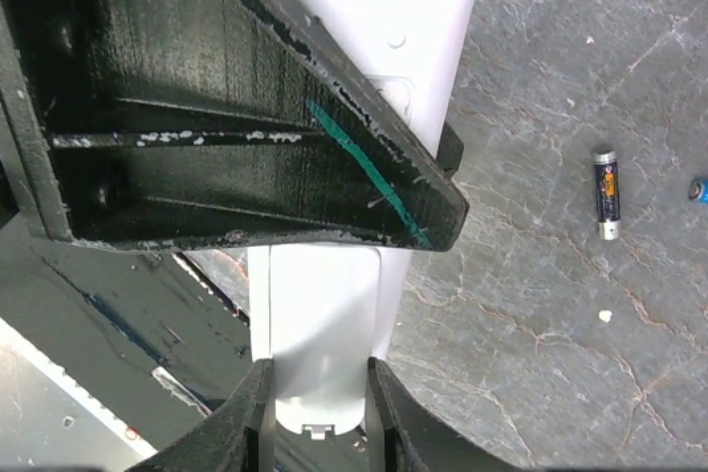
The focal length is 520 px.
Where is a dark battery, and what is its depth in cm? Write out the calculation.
Position in the image: (606, 187)
Endpoints: (604, 151), (610, 238)
Size in pixels = √((610 - 604)² + (238 - 151)²) = 87 px
True size ≈ 4.2 cm
Depth = focal length · true size / size in pixels = 520 · 4.2 / 87 = 25.1 cm
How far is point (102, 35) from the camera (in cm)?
8.8
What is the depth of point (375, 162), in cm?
10.0
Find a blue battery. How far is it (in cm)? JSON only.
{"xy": [707, 191], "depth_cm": 23.7}
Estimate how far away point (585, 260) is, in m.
0.266
